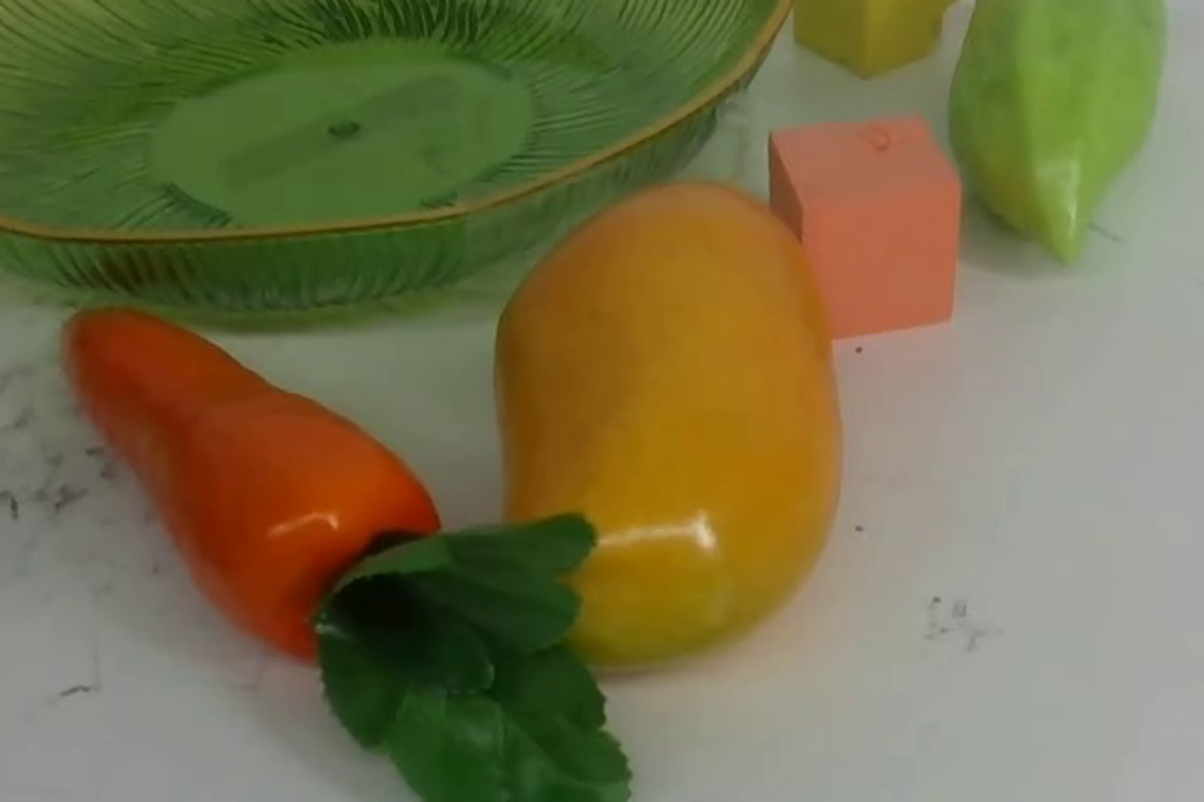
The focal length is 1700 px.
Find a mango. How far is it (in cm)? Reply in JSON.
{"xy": [666, 371], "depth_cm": 29.4}
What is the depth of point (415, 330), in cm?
40.6
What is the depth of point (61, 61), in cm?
49.2
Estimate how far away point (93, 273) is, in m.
0.39
